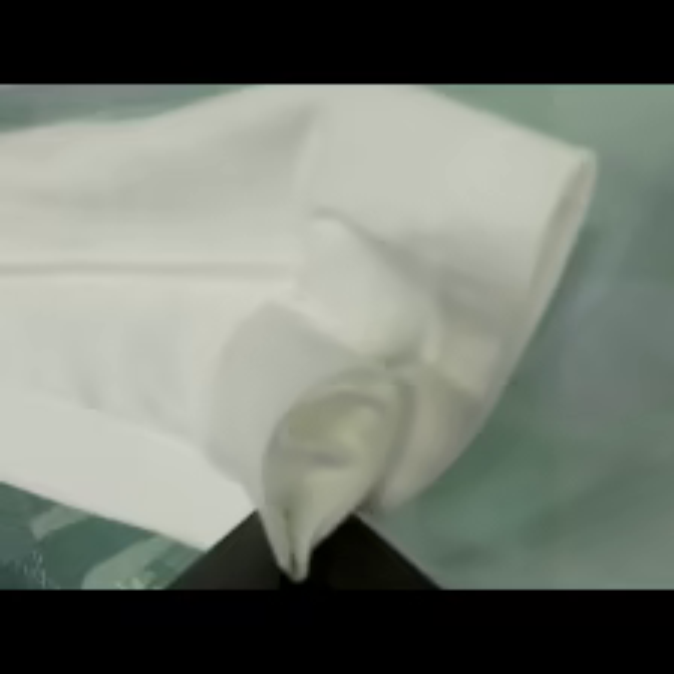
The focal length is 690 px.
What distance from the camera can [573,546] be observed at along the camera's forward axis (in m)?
0.20

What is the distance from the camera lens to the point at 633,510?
7.25 inches

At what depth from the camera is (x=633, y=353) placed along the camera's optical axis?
0.16 meters

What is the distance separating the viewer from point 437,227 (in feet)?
0.57

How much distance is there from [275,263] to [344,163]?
43 millimetres

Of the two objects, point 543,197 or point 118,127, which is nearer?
point 543,197

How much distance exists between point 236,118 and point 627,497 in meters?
0.15

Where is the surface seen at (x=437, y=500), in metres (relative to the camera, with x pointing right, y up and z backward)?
(0.048, -0.042, -0.226)

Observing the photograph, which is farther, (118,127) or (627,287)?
(118,127)

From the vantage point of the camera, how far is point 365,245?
192mm

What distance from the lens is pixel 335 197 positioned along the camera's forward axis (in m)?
0.19

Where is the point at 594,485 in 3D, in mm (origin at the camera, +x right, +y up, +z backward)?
(83, -31, -190)

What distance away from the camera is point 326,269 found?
20.6cm

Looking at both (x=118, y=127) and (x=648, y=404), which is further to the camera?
(x=118, y=127)

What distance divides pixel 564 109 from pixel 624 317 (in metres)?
0.05

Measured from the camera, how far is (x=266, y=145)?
196 mm

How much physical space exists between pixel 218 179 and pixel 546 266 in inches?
3.99

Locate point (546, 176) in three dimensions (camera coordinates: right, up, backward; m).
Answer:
(0.057, 0.044, -0.154)

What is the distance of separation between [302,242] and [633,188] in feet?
0.31

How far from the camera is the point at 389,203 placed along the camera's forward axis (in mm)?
182

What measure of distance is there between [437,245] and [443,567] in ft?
0.38
